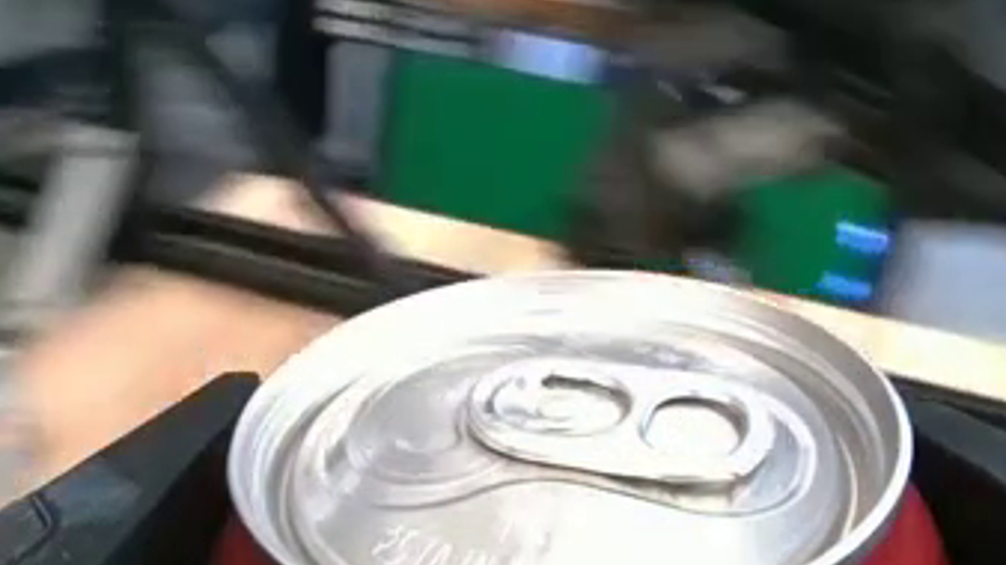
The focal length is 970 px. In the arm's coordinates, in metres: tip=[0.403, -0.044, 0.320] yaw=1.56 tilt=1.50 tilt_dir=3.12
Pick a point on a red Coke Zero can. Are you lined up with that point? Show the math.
Red Coke Zero can: pixel (564, 450)
Going straight down, the gripper lands at: (578, 425)
Error right in the picture: about -0.006 m
Error up in the picture: about -0.026 m
Picture right, in the arm's axes = (cos(yaw), sin(yaw)) = (cos(1.56), sin(1.56)) = (0.011, 1.000)
Picture up, in the arm's axes = (-sin(yaw), cos(yaw)) = (-1.000, 0.011)
Move = error right * picture right + error up * picture up = -0.006 * (0.011, 1.000) + (-0.026) * (-1.000, 0.011) = (0.026, -0.006) m
Goal = tip + move = (0.403, -0.044) + (0.026, -0.006) = (0.429, -0.050) m
Distance to move = sqrt(0.026^2 + (-0.006)^2) = 0.027 m
Lined up (within 0.02 m)? 0.027 >= 0.02, so no
